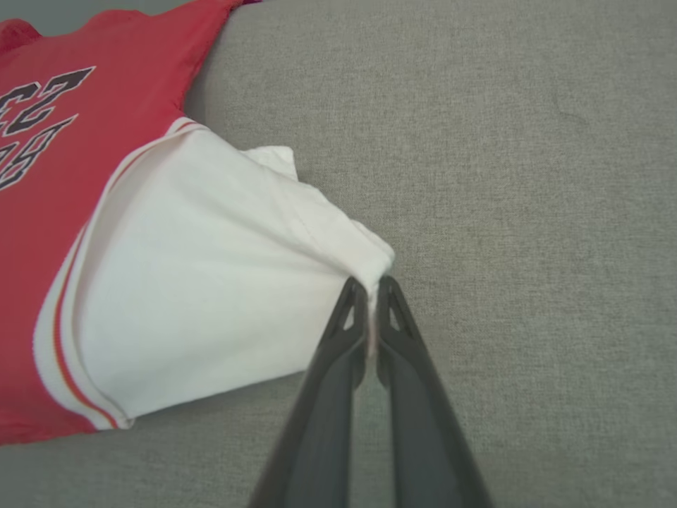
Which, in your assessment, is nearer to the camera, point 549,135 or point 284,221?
point 284,221

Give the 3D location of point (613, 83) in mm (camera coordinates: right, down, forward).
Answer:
(163, -101, 189)

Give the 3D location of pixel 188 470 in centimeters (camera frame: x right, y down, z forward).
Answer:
(-6.8, 9.9, 15.9)

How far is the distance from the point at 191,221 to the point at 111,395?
7.3cm

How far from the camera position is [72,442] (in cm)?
17.3

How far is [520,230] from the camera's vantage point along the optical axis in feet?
0.549

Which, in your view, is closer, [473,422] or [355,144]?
[473,422]

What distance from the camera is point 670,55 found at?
19.2 cm

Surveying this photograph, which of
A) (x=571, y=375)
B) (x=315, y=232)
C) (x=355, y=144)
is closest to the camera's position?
(x=315, y=232)

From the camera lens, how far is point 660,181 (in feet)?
0.542

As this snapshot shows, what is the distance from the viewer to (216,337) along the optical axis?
0.131m

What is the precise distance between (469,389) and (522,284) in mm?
55

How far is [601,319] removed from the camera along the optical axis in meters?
0.149

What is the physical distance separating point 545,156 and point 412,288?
10.4 cm

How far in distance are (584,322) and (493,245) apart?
5.3 centimetres

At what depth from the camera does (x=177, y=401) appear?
0.454 feet

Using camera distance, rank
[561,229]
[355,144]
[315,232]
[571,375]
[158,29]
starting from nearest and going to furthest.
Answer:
1. [315,232]
2. [571,375]
3. [561,229]
4. [355,144]
5. [158,29]

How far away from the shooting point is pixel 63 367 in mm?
133

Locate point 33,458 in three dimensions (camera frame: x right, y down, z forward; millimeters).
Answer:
(-154, 103, 174)

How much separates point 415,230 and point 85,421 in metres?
0.166

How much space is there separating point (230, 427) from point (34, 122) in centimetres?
23.6

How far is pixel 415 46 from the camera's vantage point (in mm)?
222

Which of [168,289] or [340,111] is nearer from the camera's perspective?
[168,289]
